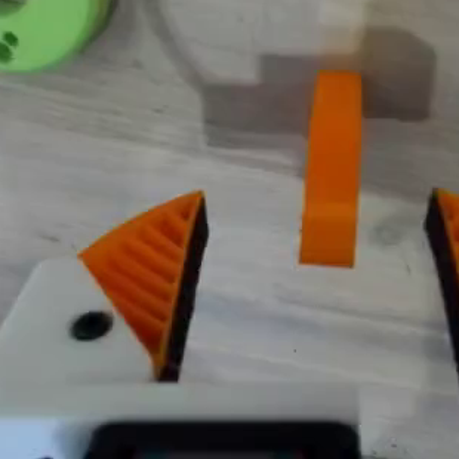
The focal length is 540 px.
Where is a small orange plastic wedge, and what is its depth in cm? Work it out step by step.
Location: (329, 215)
Edges: (306, 166), (358, 170)
Apparent size = √((358 − 306)² + (170 − 166)²) = 52 px
True size ≈ 1.9 cm
Depth = focal length × true size ÷ apparent size = 540 × 1.9 ÷ 52 = 19.7 cm
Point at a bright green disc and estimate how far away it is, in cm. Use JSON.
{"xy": [17, 37], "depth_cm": 22.8}
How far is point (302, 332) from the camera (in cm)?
33.4
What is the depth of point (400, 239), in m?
0.29
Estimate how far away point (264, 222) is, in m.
0.29
